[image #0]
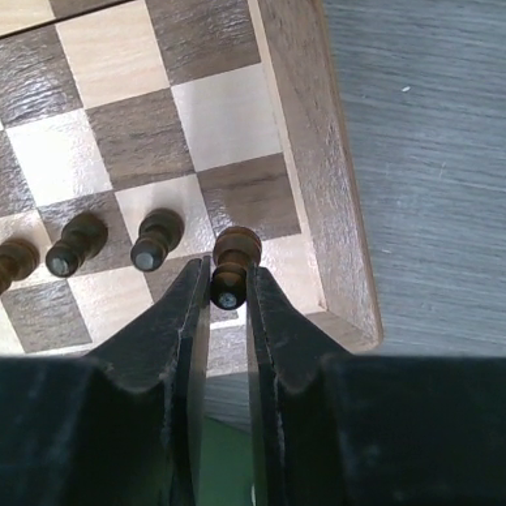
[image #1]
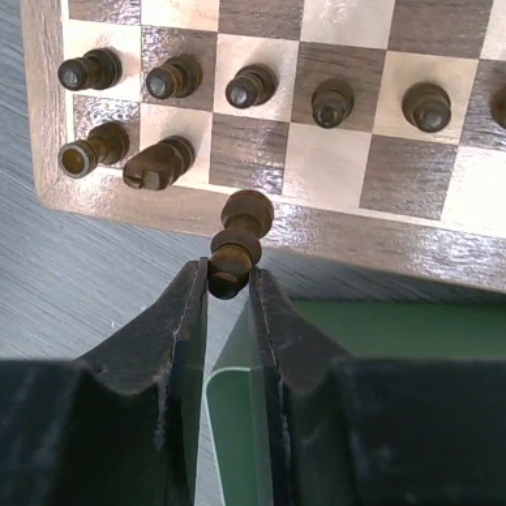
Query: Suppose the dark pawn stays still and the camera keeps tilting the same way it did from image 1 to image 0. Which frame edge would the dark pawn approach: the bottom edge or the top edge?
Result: the bottom edge
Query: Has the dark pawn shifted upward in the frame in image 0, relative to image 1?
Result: no
